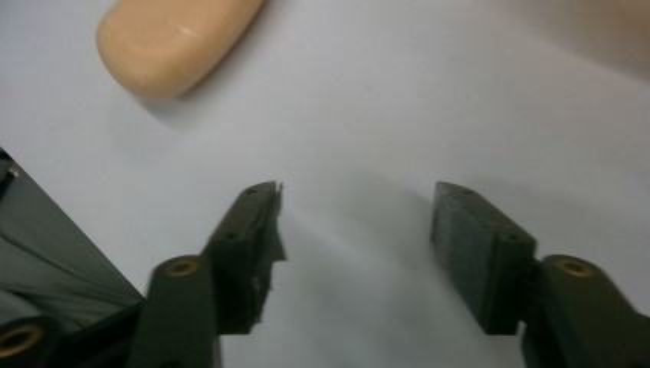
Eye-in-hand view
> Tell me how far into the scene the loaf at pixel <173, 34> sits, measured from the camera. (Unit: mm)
Estimated at 127 millimeters.
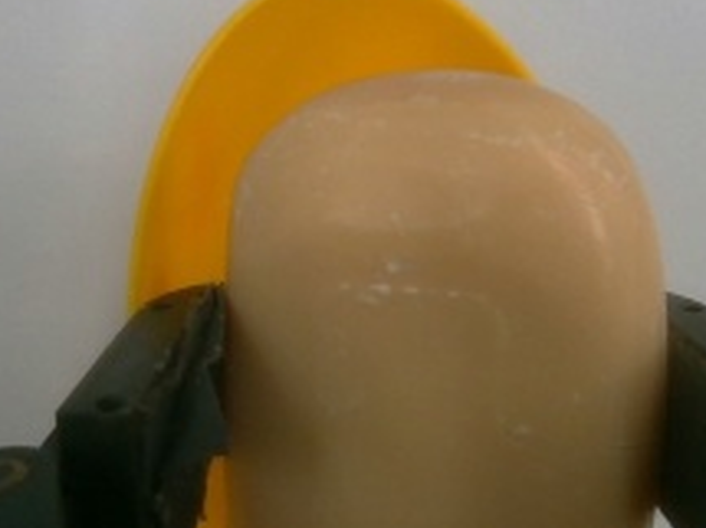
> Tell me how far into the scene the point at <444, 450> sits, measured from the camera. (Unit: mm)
Estimated at 81 millimeters.
